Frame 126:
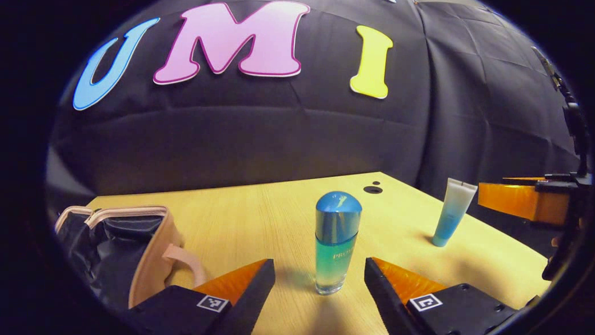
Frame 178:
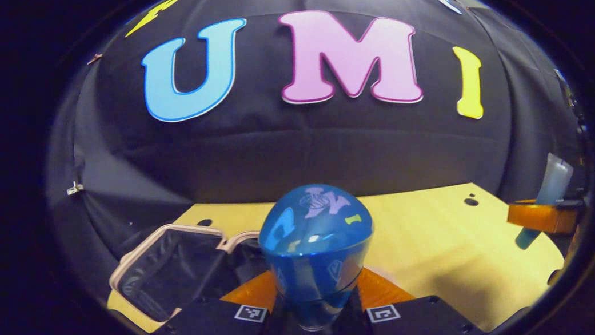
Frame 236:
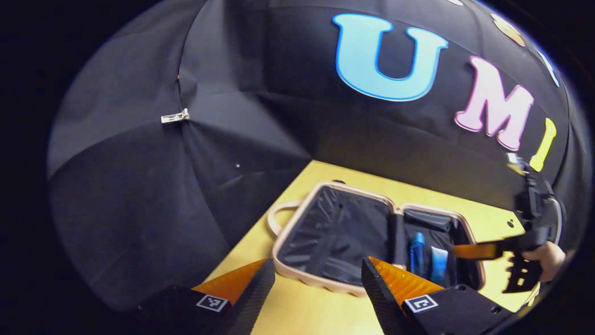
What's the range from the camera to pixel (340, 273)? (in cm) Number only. 27.5
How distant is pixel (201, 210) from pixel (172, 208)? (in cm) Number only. 12.1
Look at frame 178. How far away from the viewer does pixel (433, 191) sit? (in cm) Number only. 50.3
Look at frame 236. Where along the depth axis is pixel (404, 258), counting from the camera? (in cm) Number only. 27.2
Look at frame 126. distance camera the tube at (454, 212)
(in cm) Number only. 20.5
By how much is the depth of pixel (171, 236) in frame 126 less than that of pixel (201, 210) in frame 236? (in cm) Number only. 34.4
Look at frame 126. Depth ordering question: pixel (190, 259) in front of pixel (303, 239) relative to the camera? yes
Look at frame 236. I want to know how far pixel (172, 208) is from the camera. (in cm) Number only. 46.9
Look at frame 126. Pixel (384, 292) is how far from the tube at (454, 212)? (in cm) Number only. 23.8
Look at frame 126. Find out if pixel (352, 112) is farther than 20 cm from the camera yes
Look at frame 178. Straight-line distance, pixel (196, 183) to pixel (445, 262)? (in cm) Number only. 73.0
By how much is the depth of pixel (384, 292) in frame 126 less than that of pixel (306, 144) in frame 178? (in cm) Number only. 37.7
